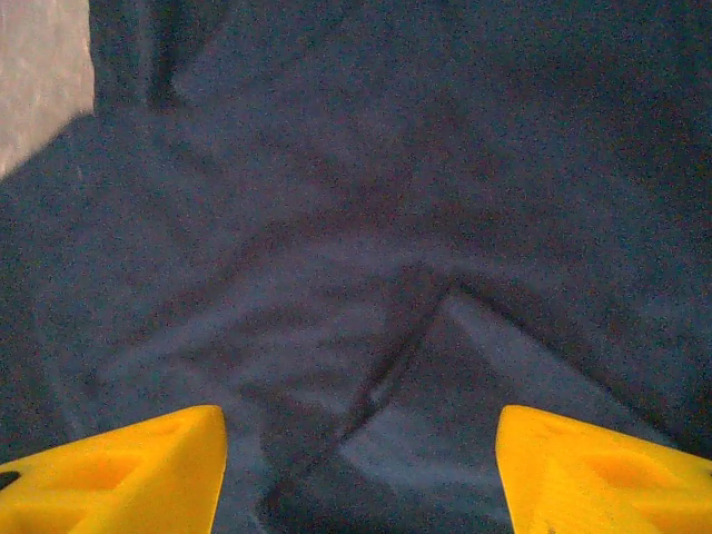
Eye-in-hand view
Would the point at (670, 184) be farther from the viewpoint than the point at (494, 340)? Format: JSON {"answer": false}
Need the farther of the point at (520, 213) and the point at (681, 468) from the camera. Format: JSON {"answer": "point at (520, 213)"}
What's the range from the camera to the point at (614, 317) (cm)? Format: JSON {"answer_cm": 17.3}
